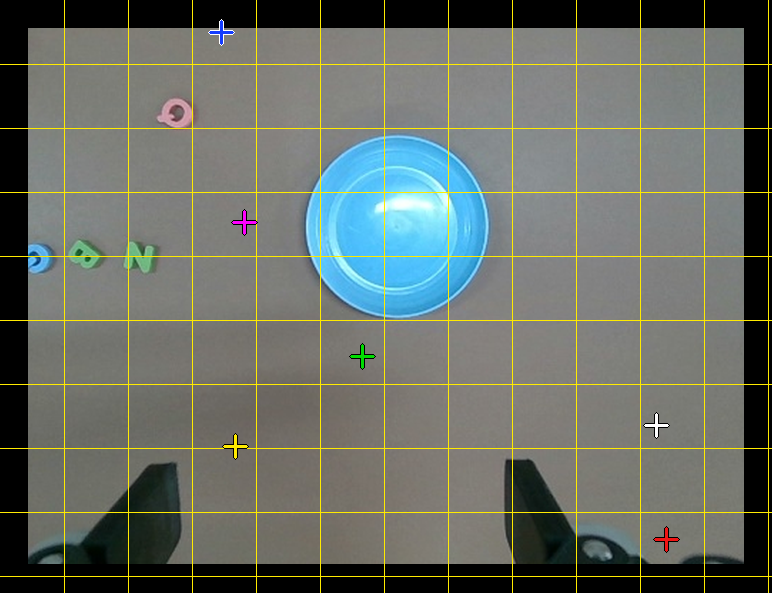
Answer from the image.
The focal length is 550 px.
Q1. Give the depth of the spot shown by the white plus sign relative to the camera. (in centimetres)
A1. ~65.1cm

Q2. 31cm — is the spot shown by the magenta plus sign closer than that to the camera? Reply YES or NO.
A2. NO

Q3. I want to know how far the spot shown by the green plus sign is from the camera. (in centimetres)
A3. ~63.5cm

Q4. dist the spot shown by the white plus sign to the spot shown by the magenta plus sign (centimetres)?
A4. ~53.0cm

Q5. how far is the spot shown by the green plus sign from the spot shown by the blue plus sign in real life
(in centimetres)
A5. ~39.6cm

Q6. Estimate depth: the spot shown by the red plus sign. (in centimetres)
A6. ~66.4cm

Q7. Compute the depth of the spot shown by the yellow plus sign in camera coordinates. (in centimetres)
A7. ~64.1cm

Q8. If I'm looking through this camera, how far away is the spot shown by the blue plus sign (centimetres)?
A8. ~59.5cm

